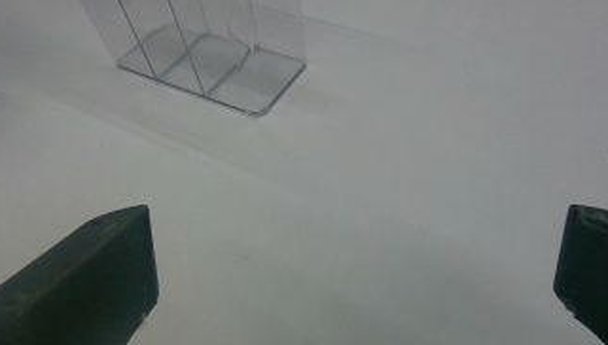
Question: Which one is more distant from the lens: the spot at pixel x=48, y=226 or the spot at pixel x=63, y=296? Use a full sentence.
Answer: Looking at the spot at pixel x=48, y=226 and the spot at pixel x=63, y=296, the one further back is the spot at pixel x=48, y=226.

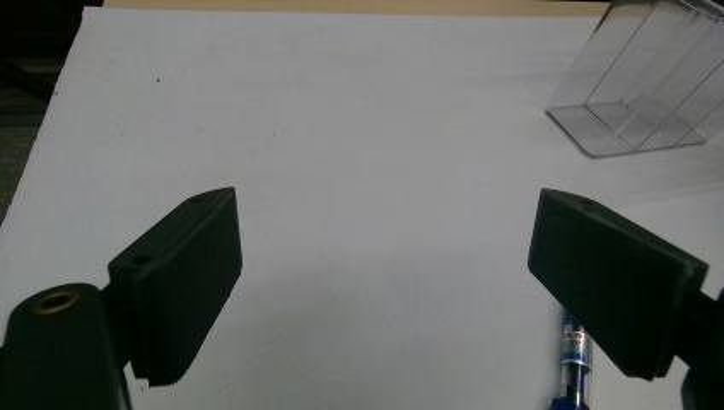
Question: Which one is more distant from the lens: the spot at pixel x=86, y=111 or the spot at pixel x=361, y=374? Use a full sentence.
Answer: Looking at the spot at pixel x=86, y=111 and the spot at pixel x=361, y=374, the one further back is the spot at pixel x=86, y=111.

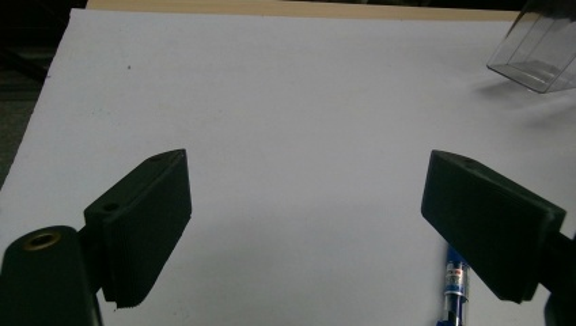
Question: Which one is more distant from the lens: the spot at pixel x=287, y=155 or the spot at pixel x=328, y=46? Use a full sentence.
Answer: Looking at the spot at pixel x=287, y=155 and the spot at pixel x=328, y=46, the one further back is the spot at pixel x=328, y=46.

